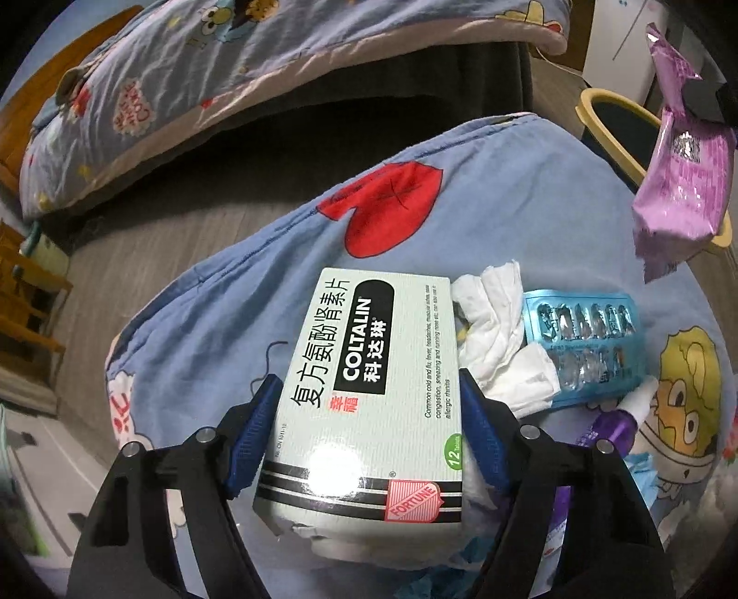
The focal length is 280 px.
What's nearer the camera in this picture, the spot at (x=535, y=314) or the Coltalin box seen at (x=369, y=378)?
Answer: Coltalin box seen at (x=369, y=378)
Depth order question: does the spot at (x=588, y=267) come after the spot at (x=476, y=156) going away from the camera? Answer yes or no.
Answer: no
With the spot at (x=589, y=351) as zero, what's the depth of the spot at (x=261, y=265) (centimetres)?
Answer: 4.7
Tell me the distance from the camera to the spot at (x=488, y=264). I need it in centimetres.
Answer: 16.4
Is the spot at (x=564, y=294) less than 7 cm out from the lens? Answer yes or no.
Answer: no
how far away is the Coltalin box seen at (x=369, y=378) from the spot at (x=535, y=314)
I need it in centimetres.
Answer: 10.2
